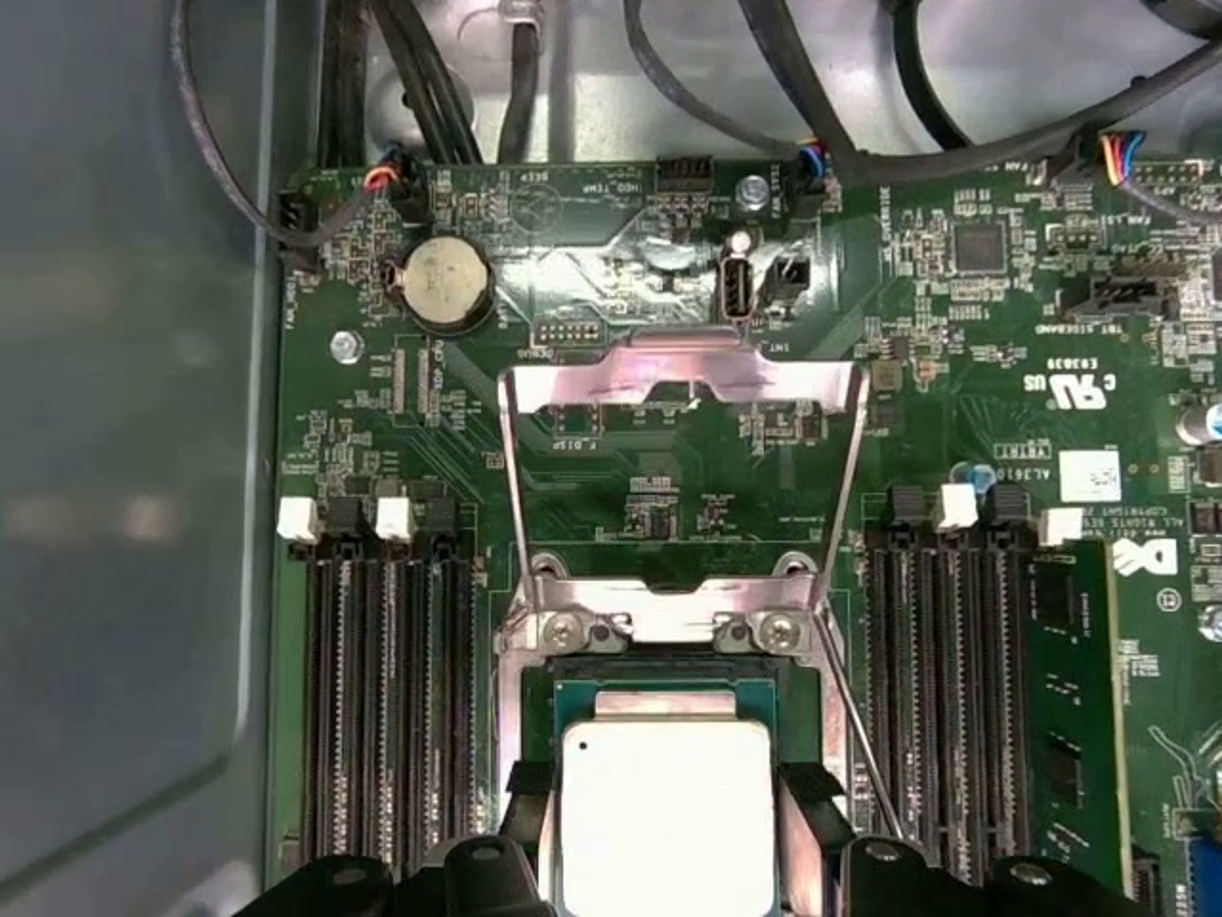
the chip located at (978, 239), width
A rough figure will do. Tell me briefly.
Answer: For the chip located at (978, 239), the width is 1 centimeter.
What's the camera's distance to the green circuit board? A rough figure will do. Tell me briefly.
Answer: The z-distance from the camera to the green circuit board is 17 centimeters.
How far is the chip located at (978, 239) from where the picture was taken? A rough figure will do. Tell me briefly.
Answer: The chip located at (978, 239) is at a depth of 17 centimeters.
